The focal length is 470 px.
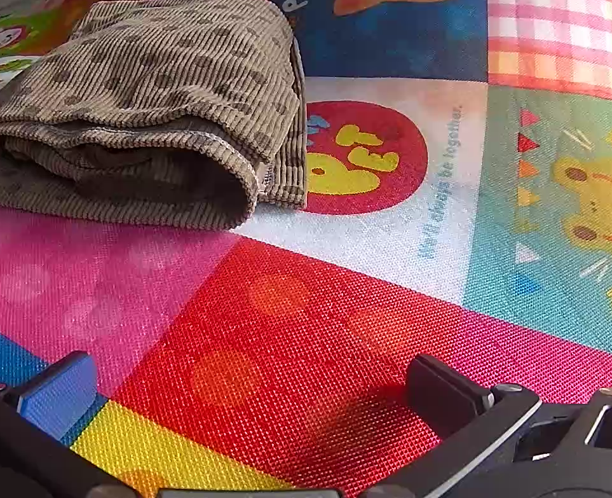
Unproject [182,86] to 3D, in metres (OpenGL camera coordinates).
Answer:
(-0.063, 0.084, -0.229)

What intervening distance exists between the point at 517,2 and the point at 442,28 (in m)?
0.066

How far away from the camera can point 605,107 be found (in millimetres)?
264

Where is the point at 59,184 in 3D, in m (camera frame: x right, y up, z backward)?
(-0.126, 0.033, -0.219)

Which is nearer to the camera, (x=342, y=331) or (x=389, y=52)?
(x=342, y=331)

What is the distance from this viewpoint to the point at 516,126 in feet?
0.911

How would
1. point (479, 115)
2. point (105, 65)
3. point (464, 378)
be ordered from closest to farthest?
point (464, 378) < point (105, 65) < point (479, 115)

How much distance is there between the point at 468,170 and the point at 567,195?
61 millimetres

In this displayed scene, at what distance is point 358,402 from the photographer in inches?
5.91

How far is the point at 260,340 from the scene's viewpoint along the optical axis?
16.7cm

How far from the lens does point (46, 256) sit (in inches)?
7.43

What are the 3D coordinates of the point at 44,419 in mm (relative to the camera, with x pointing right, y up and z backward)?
(-59, -39, -91)

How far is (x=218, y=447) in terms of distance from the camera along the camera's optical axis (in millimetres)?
132

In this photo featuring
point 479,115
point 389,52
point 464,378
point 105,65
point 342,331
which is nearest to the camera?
point 464,378

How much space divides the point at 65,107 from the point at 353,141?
17.3cm

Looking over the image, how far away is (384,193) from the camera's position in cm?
25.1

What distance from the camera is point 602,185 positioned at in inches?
9.45

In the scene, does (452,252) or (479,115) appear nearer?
(452,252)

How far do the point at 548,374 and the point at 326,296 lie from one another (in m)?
0.096

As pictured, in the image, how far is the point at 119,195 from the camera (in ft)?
0.710

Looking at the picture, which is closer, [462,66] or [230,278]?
[230,278]

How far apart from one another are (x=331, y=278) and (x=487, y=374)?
0.074 metres

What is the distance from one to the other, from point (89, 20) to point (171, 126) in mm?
221
